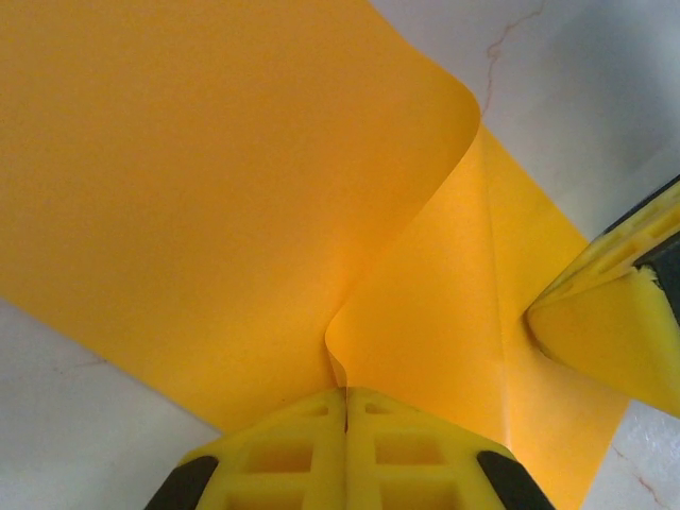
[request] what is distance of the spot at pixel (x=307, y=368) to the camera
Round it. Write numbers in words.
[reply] ten centimetres
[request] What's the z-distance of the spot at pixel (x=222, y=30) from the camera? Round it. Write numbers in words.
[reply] nine centimetres
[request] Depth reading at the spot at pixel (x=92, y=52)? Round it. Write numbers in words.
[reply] eight centimetres
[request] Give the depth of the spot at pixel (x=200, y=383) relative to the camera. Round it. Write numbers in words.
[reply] nine centimetres
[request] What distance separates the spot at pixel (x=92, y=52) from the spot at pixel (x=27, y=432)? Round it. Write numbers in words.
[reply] eight centimetres
